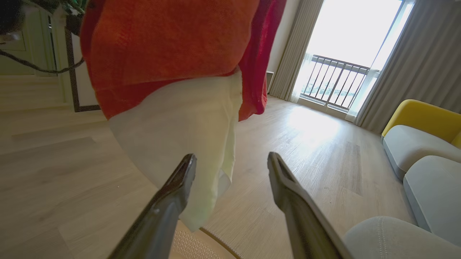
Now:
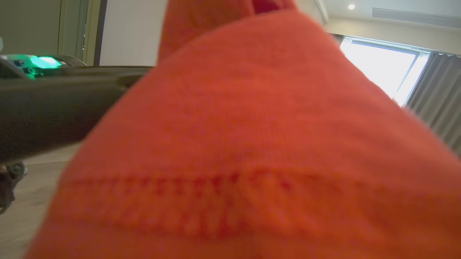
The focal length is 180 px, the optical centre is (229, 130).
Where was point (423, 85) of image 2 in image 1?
[412, 32]
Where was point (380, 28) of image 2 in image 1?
out of view
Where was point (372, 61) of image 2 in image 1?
[362, 12]
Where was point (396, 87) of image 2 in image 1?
[386, 37]
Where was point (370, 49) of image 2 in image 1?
out of view
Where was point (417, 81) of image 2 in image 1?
[407, 28]
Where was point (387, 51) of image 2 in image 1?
out of view
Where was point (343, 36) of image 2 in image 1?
out of view
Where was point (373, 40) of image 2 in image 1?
out of view
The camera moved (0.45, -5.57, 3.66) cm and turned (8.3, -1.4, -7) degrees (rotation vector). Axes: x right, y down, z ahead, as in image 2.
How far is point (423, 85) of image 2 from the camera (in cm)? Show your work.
Same point in image 1: (412, 32)
Lens distortion: too large to triangulate
Depth by eye ~ 263.3 cm
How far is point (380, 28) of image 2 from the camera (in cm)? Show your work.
Same point in image 1: out of view, so can't triangulate
Depth by eye ~ 282.7 cm
